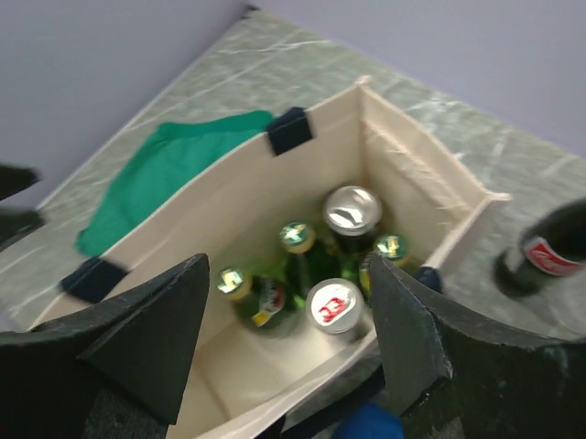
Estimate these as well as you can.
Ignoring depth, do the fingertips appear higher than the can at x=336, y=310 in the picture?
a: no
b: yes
b
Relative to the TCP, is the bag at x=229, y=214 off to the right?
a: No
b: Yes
a
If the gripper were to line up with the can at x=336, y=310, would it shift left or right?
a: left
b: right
b
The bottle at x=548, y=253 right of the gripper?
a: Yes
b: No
a
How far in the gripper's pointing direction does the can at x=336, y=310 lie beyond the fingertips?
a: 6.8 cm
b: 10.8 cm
a
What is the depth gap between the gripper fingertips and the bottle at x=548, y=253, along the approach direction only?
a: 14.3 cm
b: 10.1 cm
b
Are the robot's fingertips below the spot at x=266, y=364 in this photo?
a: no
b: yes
a
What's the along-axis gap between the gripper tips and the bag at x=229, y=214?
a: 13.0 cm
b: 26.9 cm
a
